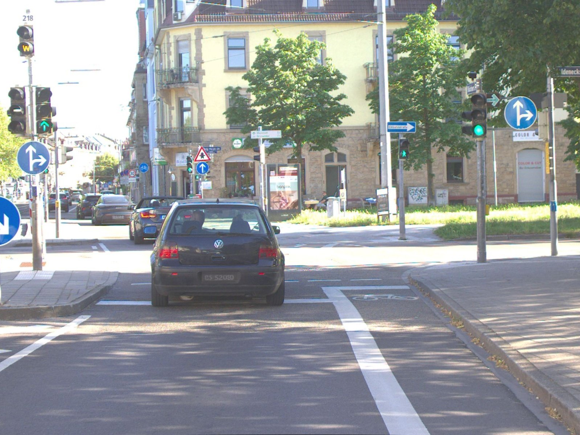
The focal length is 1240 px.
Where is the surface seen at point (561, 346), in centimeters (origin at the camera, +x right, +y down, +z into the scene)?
(243, 115, 1113)

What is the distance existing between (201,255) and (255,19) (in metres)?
59.6

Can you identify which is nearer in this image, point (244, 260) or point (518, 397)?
point (518, 397)

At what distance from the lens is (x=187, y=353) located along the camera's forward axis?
37.7 feet

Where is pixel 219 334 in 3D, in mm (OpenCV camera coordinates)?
(-727, 1203, 12853)

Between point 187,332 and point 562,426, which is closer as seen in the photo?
point 562,426

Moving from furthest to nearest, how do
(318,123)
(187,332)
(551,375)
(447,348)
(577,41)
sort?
(318,123) > (577,41) > (187,332) > (447,348) > (551,375)

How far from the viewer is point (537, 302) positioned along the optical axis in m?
14.9

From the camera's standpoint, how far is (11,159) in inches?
861

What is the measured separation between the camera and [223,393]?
924 cm

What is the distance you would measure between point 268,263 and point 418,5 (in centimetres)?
6182

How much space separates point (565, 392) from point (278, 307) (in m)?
7.06

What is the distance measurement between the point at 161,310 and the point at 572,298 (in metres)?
5.03

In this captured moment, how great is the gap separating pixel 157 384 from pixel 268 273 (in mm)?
5294

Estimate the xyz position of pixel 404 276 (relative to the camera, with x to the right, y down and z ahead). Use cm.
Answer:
(189, 98, 2061)

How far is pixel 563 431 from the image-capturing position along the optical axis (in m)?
8.04

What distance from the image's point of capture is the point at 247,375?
10.2m

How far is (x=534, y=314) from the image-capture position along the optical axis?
13.6 metres

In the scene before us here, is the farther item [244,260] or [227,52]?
[227,52]

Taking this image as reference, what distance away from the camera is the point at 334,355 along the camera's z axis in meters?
11.3

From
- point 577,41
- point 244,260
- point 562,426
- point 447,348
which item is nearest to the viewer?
point 562,426

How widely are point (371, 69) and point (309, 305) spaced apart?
196ft

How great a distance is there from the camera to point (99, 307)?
15.5 meters
